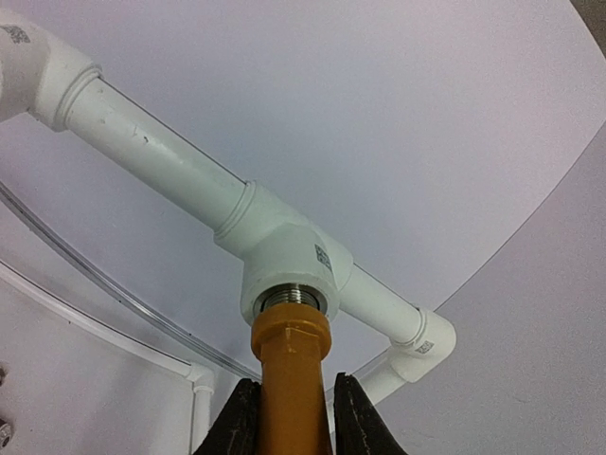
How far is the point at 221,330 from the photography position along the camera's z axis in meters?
0.58

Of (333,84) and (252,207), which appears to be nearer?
(252,207)

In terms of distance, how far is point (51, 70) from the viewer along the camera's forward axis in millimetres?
96

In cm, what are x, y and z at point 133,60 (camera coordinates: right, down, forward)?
(-23.5, -24.4, 39.1)

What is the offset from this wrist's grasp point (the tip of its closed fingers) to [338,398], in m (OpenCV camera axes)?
(0.009, -0.006, -0.015)

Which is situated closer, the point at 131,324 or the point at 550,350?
the point at 550,350

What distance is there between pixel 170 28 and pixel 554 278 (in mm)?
665

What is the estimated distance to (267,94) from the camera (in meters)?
0.42

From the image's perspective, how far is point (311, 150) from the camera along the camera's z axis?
1.469 ft

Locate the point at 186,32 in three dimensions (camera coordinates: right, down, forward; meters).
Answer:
(-0.152, -0.270, 0.379)

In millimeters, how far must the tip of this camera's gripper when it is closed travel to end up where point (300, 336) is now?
18

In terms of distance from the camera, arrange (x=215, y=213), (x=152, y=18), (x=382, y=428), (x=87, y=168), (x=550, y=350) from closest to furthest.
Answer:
(x=382, y=428) → (x=215, y=213) → (x=550, y=350) → (x=152, y=18) → (x=87, y=168)

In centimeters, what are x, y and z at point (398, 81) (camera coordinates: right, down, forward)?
(14.1, -20.2, 40.6)

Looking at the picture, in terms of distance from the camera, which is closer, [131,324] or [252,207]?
[252,207]

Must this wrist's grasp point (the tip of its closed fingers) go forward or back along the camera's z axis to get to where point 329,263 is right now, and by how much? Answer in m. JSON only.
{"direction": "forward", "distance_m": 0.041}

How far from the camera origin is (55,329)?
36.7cm

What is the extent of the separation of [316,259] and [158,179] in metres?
0.07

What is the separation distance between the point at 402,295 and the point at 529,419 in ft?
1.00

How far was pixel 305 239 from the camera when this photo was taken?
0.449 ft

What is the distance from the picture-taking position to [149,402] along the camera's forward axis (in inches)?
15.76

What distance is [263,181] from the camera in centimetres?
46.6

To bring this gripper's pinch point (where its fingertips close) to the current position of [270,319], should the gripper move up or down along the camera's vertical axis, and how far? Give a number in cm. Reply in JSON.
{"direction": "up", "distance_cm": 2.1}

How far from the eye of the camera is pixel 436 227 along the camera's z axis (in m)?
0.49

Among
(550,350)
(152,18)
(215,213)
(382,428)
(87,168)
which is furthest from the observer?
(87,168)

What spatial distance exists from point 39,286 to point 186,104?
359 mm

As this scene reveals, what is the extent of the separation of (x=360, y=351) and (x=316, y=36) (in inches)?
21.69

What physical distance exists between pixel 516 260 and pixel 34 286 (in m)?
0.78
